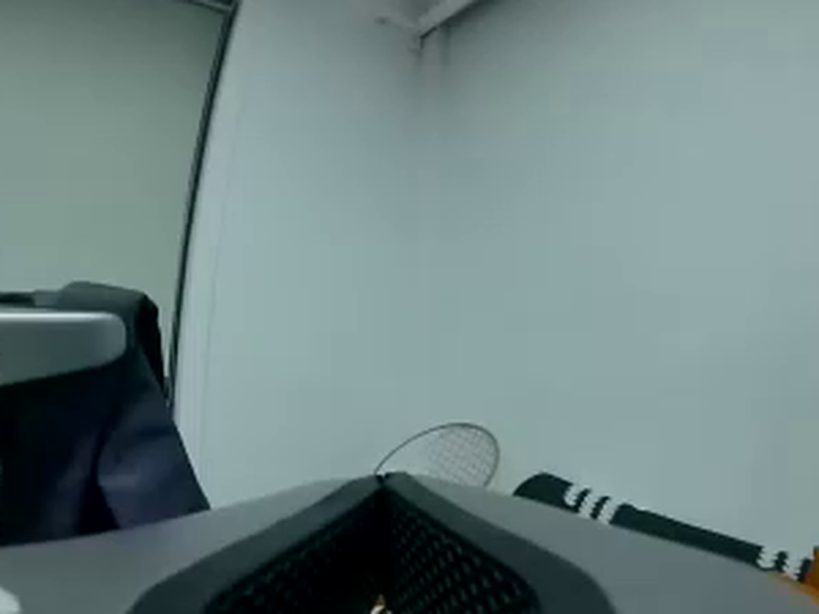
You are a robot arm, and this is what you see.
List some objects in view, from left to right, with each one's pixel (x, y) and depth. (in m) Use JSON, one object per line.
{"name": "badminton racket", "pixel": [462, 454], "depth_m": 1.687}
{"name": "black striped fabric", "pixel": [588, 503], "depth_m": 1.170}

